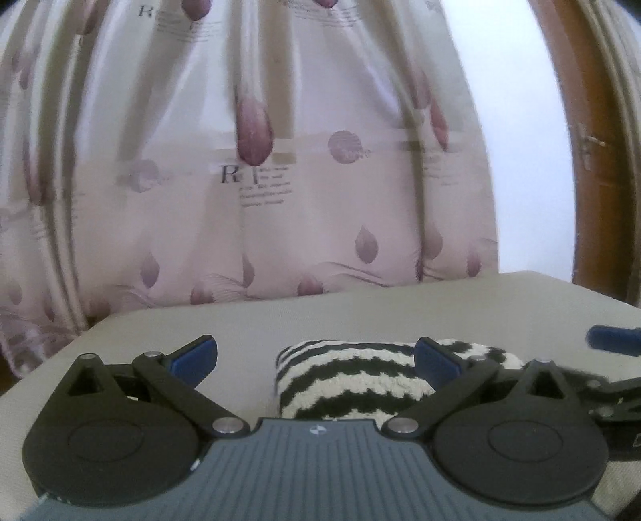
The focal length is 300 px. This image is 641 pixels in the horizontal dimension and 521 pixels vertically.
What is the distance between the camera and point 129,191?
0.570 m

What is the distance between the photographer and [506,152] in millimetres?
662

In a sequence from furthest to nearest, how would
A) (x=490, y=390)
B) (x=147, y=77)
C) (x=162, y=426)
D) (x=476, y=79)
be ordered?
(x=476, y=79)
(x=147, y=77)
(x=490, y=390)
(x=162, y=426)

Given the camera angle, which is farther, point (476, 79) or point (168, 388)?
point (476, 79)

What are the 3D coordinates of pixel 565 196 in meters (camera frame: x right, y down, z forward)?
(0.834, -0.229, 0.707)

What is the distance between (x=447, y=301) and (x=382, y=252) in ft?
0.636

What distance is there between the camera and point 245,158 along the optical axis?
536 millimetres

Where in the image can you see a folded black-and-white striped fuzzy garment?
(353, 380)

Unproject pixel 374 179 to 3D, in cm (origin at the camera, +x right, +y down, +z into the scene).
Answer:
(13.3, -19.4, 64.4)

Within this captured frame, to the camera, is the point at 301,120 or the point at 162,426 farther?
the point at 301,120

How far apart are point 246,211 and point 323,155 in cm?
20.3

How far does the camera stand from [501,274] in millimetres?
700

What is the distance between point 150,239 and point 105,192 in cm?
16.2

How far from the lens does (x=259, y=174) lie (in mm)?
554

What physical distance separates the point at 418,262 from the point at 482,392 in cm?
65.8

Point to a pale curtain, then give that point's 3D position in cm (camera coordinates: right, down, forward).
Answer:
(280, 180), at (-7.1, -17.1, 58.1)

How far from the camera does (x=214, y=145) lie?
0.586 metres

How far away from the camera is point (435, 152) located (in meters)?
0.580

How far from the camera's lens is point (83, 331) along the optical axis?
576 millimetres
